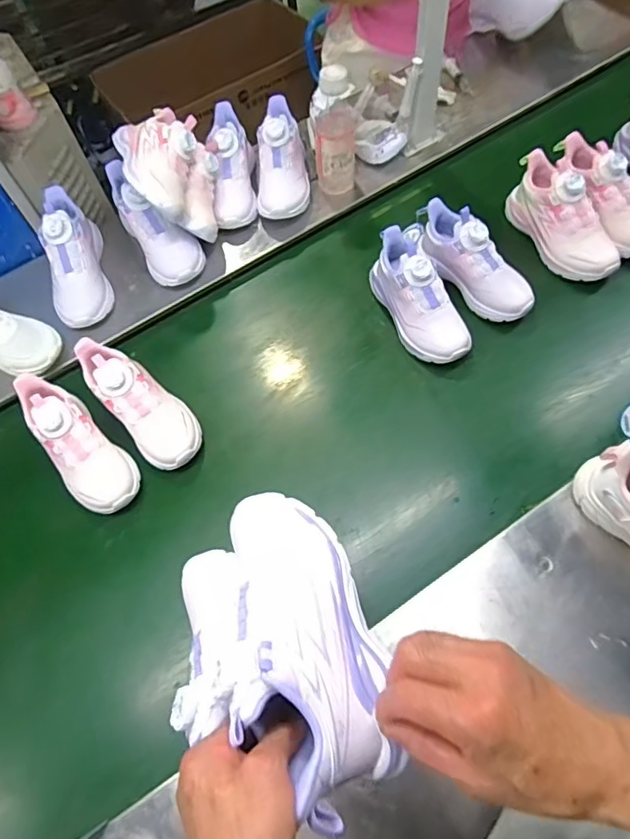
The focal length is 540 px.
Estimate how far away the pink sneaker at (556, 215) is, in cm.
82.8
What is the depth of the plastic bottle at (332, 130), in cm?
85.5
